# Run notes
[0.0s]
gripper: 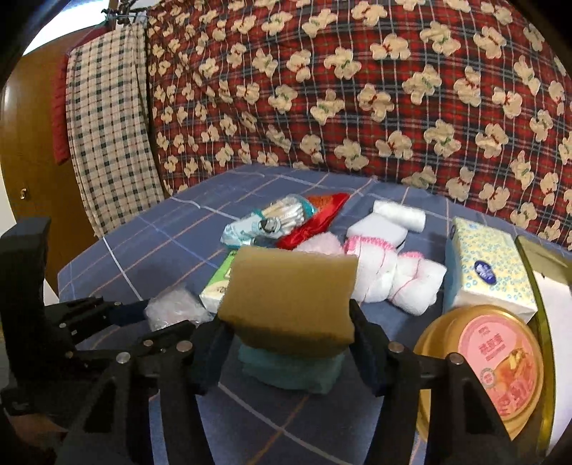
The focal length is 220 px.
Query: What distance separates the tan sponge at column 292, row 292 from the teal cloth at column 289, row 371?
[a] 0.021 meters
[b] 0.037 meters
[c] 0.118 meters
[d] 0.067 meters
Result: d
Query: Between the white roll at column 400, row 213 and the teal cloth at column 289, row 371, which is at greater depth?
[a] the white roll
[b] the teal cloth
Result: a
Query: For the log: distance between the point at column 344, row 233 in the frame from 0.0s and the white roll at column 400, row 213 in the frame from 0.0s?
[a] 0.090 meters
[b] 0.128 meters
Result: a
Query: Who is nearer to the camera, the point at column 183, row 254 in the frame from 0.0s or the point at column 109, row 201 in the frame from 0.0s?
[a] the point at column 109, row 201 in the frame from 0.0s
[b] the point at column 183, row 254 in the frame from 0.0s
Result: b
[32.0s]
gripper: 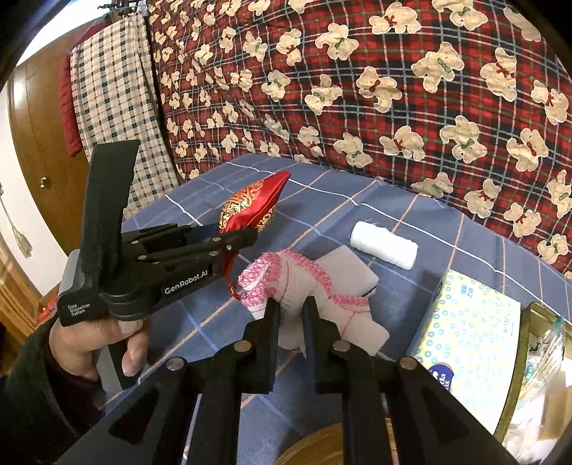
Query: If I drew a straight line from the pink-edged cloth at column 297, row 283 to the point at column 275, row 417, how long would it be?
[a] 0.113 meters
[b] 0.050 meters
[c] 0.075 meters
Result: a
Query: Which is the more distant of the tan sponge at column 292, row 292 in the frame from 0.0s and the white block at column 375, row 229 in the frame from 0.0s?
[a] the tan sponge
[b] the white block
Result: b
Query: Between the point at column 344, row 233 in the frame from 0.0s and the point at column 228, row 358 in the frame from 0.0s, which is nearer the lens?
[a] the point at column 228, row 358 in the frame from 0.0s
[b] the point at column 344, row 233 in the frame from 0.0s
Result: a
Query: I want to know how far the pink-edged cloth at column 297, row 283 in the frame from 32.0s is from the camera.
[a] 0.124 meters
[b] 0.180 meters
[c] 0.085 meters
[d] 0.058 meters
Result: a
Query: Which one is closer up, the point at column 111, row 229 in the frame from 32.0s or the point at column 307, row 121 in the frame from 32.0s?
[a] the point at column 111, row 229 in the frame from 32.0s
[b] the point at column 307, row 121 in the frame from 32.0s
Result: a
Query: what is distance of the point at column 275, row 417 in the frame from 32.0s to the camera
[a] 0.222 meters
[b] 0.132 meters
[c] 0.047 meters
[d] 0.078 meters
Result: b
